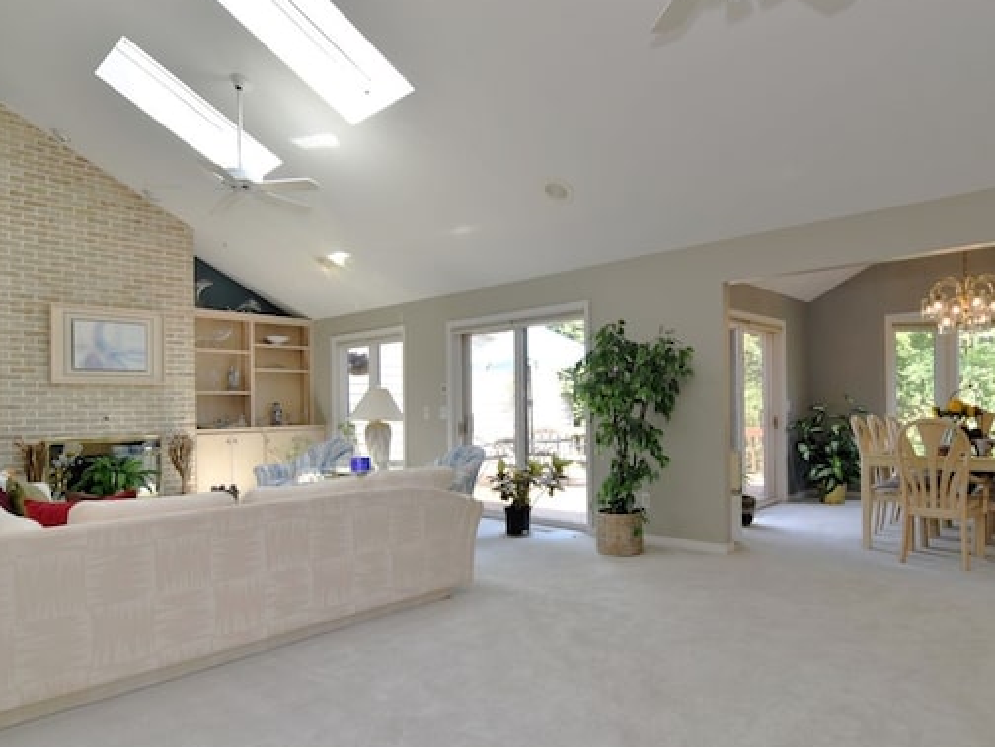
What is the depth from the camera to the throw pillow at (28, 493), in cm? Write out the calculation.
Edge pixels: (8, 480), (26, 514)
Physical size across the view ≈ 18.0 cm
Size in the image = √((26 - 8)² + (514 - 480)²) = 38 px
Focal length ≈ 650 px
Depth = focal length × physical size / size in the image = 650 × 18.0 / 38 = 307.9 cm
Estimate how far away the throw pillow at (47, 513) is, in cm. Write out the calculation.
Edge pixels: (22, 504), (72, 507)
Physical size across the view ≈ 20.0 cm
Size in the image = √((72 - 22)² + (507 - 504)²) = 50 px
Depth = focal length × physical size / size in the image = 650 × 20.0 / 50 = 260.0 cm
